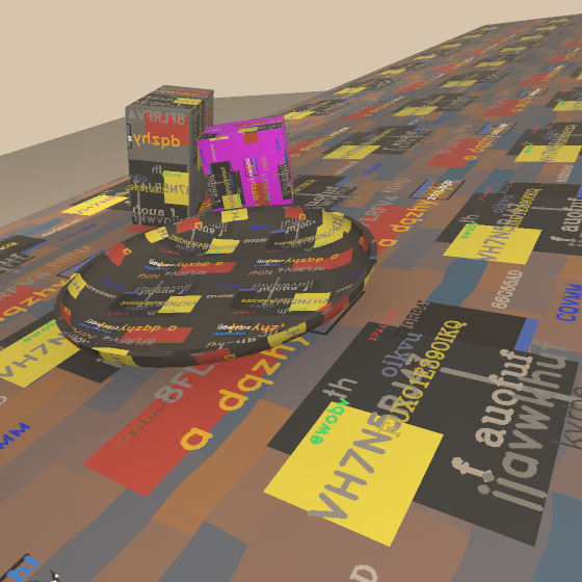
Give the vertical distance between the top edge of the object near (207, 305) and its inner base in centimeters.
1.4
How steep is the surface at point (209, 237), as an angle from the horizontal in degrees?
26
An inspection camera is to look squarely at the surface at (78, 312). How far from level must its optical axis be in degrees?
53
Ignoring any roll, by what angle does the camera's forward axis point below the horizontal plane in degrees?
28
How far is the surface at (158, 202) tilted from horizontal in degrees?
90
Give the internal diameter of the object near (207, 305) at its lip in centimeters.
14.5
